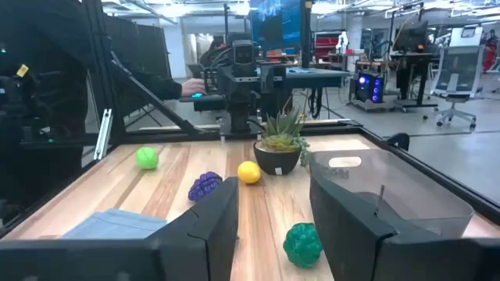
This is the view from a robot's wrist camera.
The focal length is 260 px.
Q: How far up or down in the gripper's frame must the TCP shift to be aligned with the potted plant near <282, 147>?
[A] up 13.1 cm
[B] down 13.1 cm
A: [B]
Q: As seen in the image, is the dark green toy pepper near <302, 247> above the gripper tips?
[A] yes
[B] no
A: [B]
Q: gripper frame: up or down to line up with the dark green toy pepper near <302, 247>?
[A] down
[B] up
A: [A]
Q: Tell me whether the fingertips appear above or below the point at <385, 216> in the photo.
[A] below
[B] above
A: [B]
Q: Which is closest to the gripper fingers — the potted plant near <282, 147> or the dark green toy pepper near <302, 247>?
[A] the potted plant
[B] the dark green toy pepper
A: [B]
